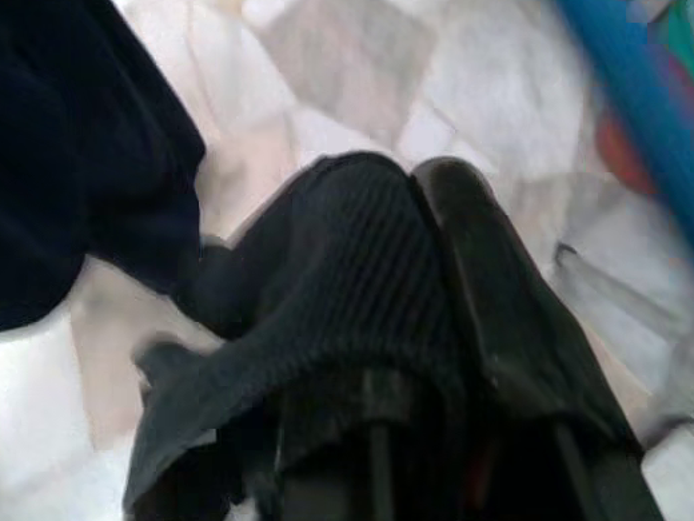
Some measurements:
ok so point [565, 87] and point [689, 409], which one is further away from the camera in this shot
Reply in plain English. -> Point [565, 87] lies farther out.
Distance from camera to point [378, 361]: does it exceed 4 cm? -> yes
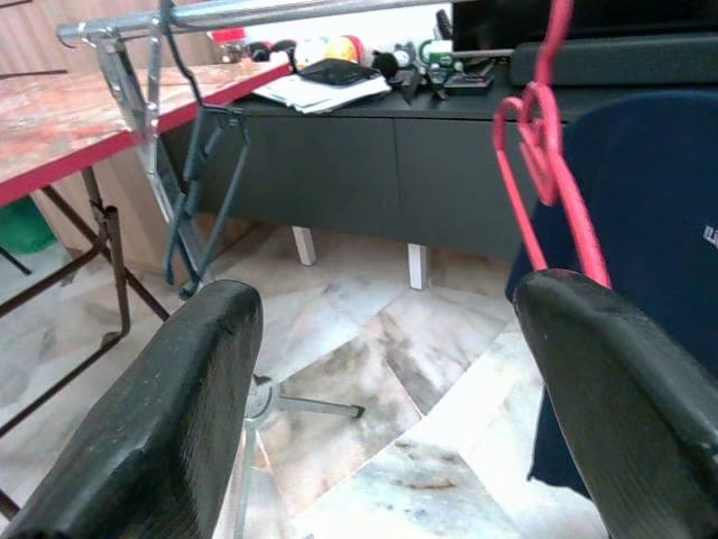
ok so point [366, 466] and point [670, 372], which one is further away from the camera in this shot
Reply in plain English. -> Point [366, 466] lies farther out.
Distance from camera to point [629, 381]: does it exceed 2.6 cm? -> yes
